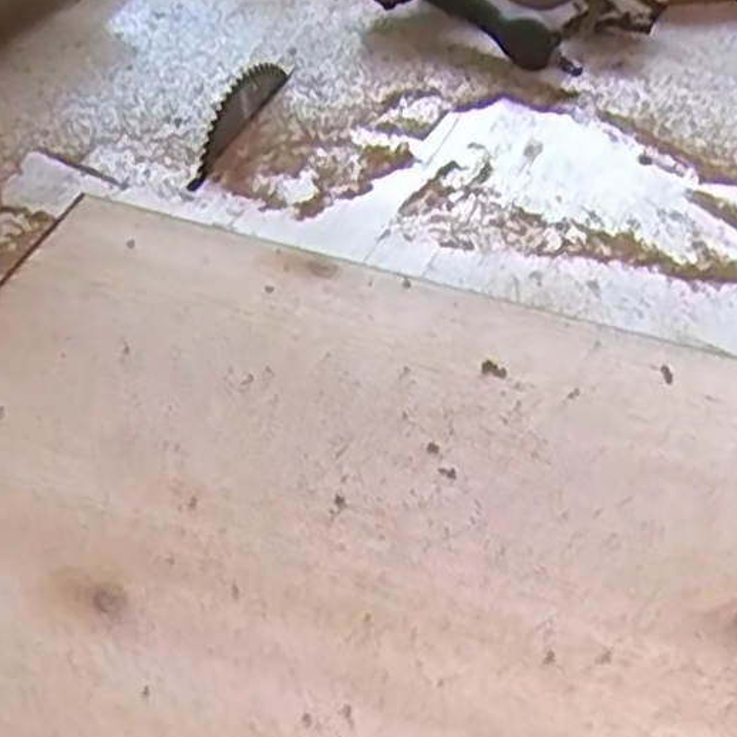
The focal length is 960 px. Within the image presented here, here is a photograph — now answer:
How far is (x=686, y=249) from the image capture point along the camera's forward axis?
25.63 inches

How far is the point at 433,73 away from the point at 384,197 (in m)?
0.164

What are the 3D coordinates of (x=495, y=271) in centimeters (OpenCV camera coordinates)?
(8.6, -6.6, 65.0)

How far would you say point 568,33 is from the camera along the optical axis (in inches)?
31.49

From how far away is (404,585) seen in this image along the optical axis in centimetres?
48.0

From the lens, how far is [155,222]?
0.664 meters

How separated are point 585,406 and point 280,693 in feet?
0.761

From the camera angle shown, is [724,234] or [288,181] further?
[288,181]

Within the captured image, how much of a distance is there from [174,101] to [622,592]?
54.8 cm

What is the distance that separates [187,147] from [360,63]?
0.582ft

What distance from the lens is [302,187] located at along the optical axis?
718 millimetres

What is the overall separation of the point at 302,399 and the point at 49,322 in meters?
0.179

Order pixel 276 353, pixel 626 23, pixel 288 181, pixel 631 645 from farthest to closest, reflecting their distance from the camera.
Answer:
pixel 626 23 → pixel 288 181 → pixel 276 353 → pixel 631 645

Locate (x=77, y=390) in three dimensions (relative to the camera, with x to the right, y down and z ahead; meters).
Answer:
(-0.176, 0.013, 0.571)

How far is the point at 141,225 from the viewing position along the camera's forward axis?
0.666 meters

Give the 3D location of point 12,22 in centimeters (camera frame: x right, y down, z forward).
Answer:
(-32.0, -31.1, 84.8)

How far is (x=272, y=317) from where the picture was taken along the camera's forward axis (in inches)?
23.67

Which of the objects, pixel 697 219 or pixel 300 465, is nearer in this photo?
pixel 300 465

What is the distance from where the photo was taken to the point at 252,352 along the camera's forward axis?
1.904 ft

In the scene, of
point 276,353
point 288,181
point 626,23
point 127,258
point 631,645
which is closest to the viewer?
point 631,645

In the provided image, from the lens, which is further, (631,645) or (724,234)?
(724,234)

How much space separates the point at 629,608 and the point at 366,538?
0.133 metres

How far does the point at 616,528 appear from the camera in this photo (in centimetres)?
49.3
